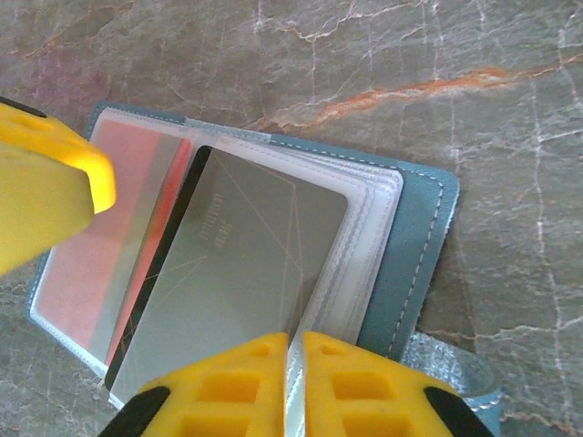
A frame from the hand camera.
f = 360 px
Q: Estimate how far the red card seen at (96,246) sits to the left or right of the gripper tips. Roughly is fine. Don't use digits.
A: Eighty millimetres left
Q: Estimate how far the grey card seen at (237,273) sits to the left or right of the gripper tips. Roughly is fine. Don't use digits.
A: Eighteen millimetres left
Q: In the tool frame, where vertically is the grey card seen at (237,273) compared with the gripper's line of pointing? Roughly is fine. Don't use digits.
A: Ten millimetres up
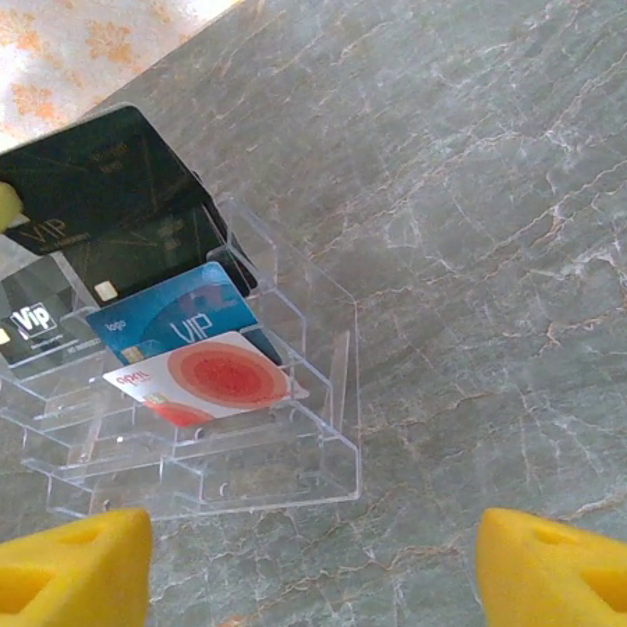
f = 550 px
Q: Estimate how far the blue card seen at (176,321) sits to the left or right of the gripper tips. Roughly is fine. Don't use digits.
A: Sixty-one millimetres left
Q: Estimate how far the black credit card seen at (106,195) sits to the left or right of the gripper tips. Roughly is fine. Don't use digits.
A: Seventy-seven millimetres left
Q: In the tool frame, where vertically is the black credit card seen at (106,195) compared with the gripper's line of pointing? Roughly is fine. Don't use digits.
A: Twenty-nine millimetres up
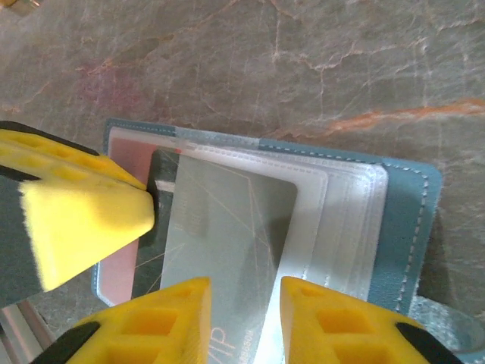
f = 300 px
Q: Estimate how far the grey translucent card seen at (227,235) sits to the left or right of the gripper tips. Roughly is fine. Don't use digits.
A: Seven millimetres left
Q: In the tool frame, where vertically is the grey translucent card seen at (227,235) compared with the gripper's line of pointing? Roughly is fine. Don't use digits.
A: Three millimetres up
